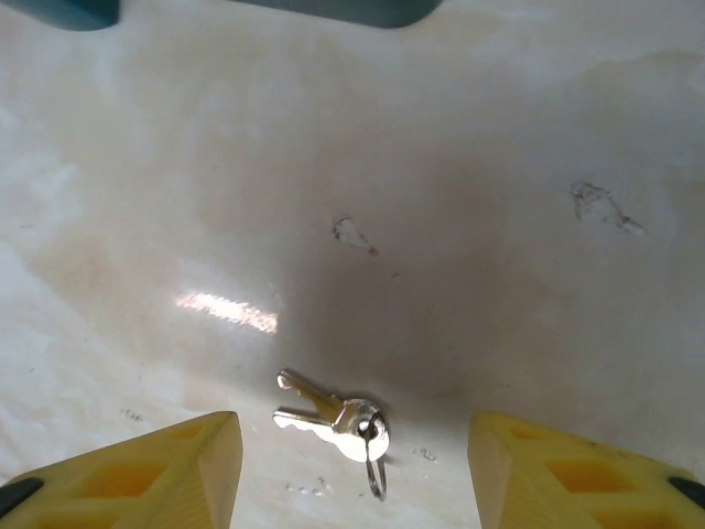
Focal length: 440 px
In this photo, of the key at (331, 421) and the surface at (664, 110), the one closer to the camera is the surface at (664, 110).
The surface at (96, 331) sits 12 centimetres from the camera.
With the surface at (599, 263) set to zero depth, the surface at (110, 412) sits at 4 centimetres.
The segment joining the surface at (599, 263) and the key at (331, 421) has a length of 7 centimetres.
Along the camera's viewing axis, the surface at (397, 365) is 10 centimetres out.
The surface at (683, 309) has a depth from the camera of 9 centimetres.
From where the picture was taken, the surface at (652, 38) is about 8 centimetres away.
